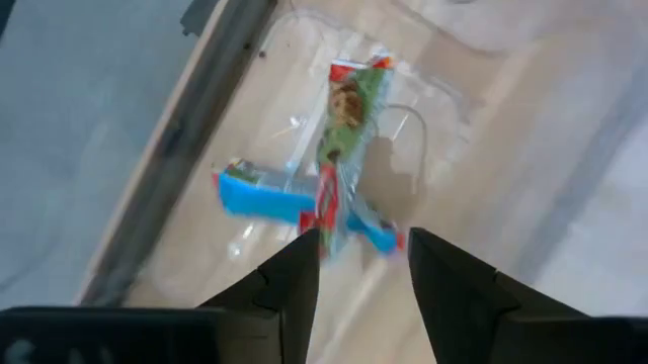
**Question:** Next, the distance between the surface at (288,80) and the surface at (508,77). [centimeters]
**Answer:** 13.1 cm

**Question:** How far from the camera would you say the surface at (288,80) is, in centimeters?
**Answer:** 19.9 cm

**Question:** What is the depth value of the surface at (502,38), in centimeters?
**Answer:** 19.0 cm

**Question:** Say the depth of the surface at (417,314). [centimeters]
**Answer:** 20.4 cm

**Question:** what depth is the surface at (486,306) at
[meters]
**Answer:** 0.059 m

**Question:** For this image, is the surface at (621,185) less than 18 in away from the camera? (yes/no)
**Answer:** Yes

